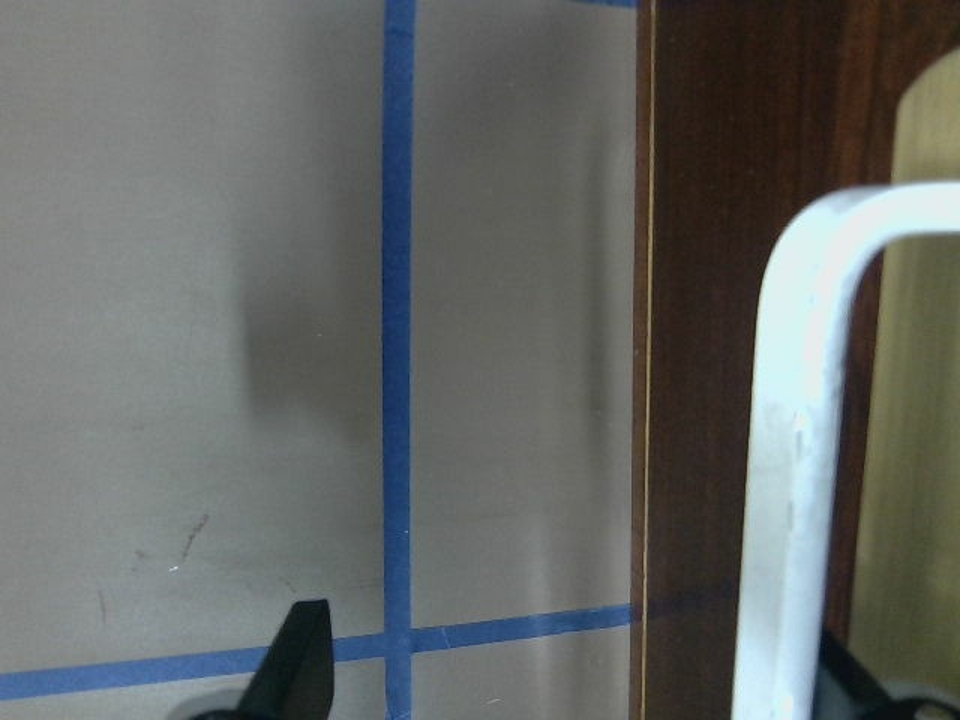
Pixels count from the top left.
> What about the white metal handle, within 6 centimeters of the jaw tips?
nope
